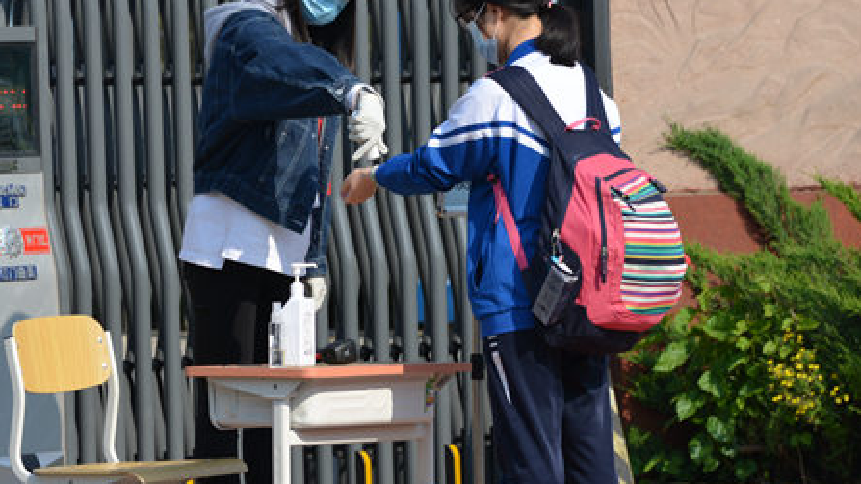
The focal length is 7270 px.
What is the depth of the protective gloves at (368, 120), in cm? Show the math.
Opposite edges: (363, 84), (370, 165)
Physical size ~ 19.2 cm
Size in pixels = sqrt((370 - 363)**2 + (165 - 84)**2) = 81 px
Distance from the camera = focal length * physical size / size in pixels = 7270 * 19.2 / 81 = 1723.3 cm
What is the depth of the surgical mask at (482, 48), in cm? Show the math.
Opposite edges: (469, 24), (497, 65)
Physical size ~ 11.7 cm
Size in pixels = sqrt((497 - 469)**2 + (65 - 24)**2) = 50 px
Distance from the camera = focal length * physical size / size in pixels = 7270 * 11.7 / 50 = 1701.2 cm
